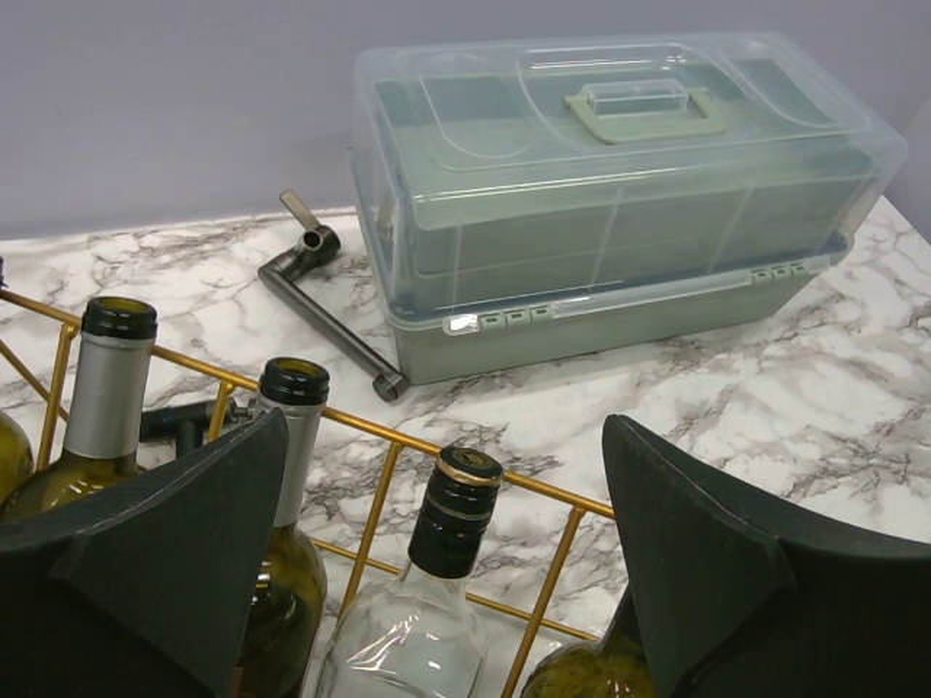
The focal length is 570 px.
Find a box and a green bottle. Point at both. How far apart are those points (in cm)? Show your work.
Box: pixel (570, 197), depth ≈ 37.2 cm
Green bottle: pixel (285, 614), depth ≈ 24.9 cm
Gap in the image plane ≈ 26.2 cm
Depth gap = 37.2 − 24.9 = 12.3 cm
Straight-line distance = √(gap in the image plane² + depth gap²) = √(26.2² + 12.3²) = 28.9 cm
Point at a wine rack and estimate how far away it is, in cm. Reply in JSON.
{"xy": [230, 381], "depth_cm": 26.3}
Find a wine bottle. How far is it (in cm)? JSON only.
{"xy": [409, 639], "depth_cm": 23.1}
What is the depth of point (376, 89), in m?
0.42
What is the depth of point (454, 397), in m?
0.51
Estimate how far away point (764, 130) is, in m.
0.43
